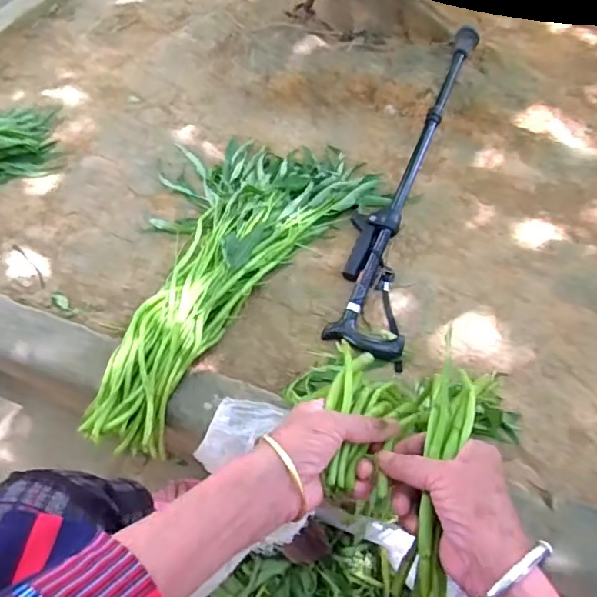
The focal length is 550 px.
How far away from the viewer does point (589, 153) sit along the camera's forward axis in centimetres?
103.8

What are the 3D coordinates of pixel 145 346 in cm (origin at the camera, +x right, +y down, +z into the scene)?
(-20.1, 6.3, 73.1)

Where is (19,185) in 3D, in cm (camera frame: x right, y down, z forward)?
(-50.4, -20.4, 100.4)

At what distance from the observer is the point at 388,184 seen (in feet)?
3.291

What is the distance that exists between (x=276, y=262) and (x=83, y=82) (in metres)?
0.705

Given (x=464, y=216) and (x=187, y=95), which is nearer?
(x=464, y=216)

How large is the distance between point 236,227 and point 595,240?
588mm

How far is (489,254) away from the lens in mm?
900

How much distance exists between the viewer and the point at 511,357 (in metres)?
0.790

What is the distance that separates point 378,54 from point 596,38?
56.7cm

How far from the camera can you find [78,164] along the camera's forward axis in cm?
104.9

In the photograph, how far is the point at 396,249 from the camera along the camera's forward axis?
0.919 meters

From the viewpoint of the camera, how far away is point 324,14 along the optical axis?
1201mm

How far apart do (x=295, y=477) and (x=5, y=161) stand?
932 millimetres

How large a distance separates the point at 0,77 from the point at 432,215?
0.998 meters

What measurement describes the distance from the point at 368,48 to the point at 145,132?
19.31 inches

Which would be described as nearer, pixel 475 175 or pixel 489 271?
pixel 489 271

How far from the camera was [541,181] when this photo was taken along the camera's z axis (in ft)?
3.324

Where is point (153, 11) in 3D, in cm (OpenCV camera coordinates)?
(-35.3, -69.9, 135.0)

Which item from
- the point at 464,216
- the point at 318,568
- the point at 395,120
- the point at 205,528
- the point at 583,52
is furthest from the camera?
the point at 583,52

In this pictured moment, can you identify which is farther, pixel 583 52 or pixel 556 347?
pixel 583 52

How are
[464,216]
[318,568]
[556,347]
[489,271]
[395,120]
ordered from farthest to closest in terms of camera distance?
[395,120], [464,216], [489,271], [556,347], [318,568]

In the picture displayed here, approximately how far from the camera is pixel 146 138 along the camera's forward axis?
1.098m
